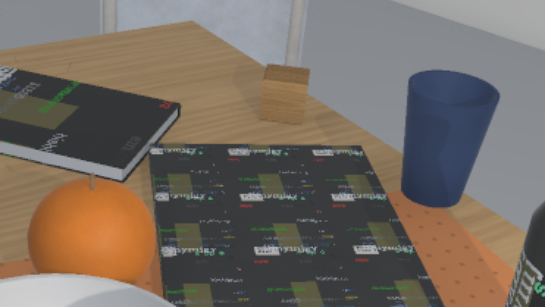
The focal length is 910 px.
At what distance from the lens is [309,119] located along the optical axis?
0.79m

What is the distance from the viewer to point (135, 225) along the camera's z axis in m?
0.51

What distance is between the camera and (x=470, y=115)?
2.075ft

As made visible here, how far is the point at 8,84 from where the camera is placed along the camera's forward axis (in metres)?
0.76

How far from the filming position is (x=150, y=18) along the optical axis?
186.2cm

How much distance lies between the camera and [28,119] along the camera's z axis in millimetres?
710

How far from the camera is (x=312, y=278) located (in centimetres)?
56.0

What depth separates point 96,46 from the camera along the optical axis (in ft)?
2.90
